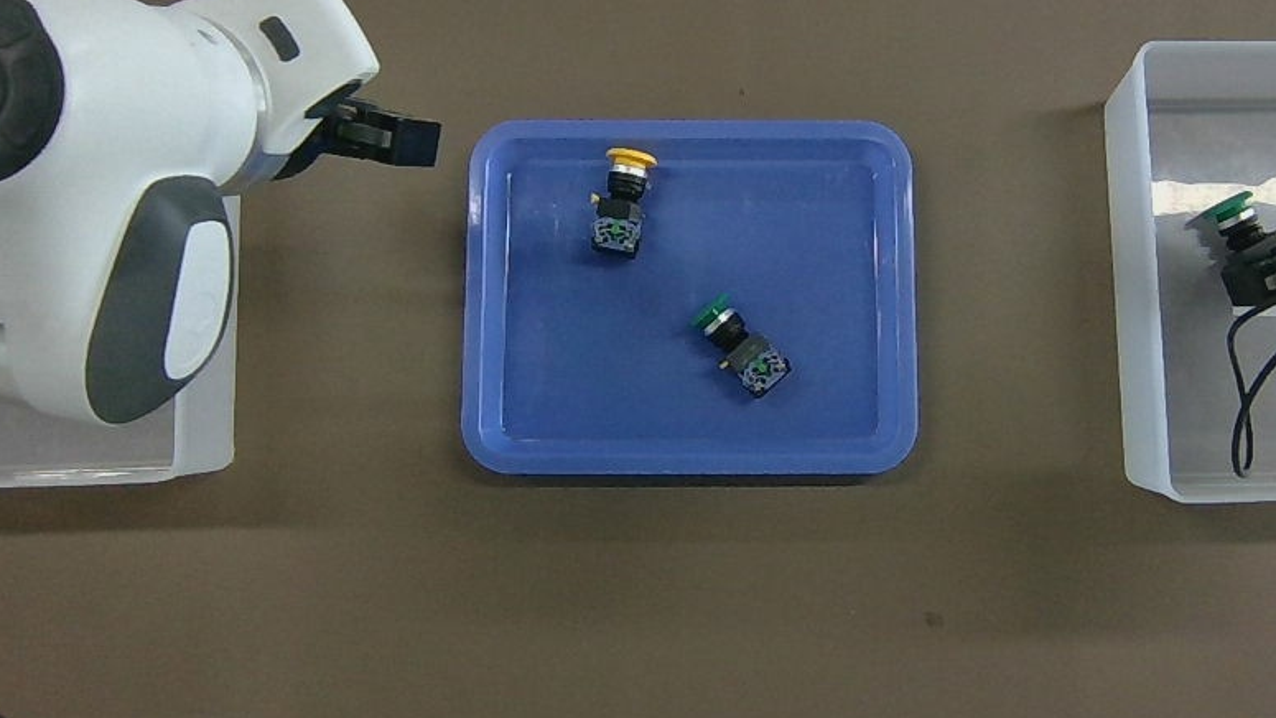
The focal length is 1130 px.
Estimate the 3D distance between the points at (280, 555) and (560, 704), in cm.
23.8
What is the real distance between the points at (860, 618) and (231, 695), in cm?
46.5
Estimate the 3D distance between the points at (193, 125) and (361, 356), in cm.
43.9
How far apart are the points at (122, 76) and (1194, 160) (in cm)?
76.0
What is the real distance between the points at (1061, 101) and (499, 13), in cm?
45.6
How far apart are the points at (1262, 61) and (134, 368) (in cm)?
81.1
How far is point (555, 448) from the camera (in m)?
0.85
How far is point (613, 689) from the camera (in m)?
0.84
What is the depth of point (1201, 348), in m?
0.88
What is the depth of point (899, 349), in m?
0.85
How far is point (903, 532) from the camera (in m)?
0.86
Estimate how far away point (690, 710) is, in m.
0.84
